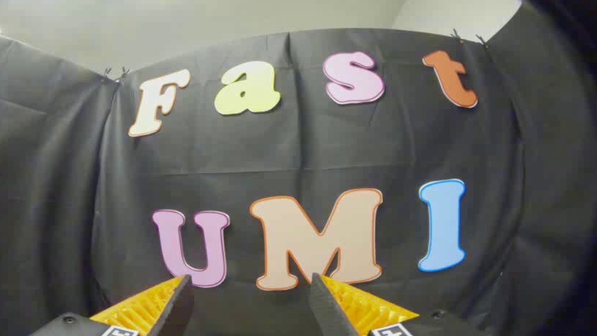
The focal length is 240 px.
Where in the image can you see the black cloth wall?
[5,187]

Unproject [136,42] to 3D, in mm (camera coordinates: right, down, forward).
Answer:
(-1343, -1329, 1457)

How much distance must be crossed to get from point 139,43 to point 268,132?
1.871 metres

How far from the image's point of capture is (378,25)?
1864 millimetres

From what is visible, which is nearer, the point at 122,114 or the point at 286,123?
the point at 286,123

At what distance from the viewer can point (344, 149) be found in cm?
67.5

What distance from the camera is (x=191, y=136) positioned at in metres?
0.743

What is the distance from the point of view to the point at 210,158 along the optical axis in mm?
714

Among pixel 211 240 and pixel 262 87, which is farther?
pixel 262 87

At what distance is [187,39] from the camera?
1562 mm

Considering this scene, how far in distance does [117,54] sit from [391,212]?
242.6 centimetres

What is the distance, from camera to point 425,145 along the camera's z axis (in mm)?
650

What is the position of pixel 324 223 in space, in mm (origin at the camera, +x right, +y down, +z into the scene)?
(75, 172, 634)

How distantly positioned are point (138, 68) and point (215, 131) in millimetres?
761

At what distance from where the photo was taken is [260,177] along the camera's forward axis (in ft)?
2.227

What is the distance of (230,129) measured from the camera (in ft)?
2.396

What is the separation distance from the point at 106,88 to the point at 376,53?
1162 mm
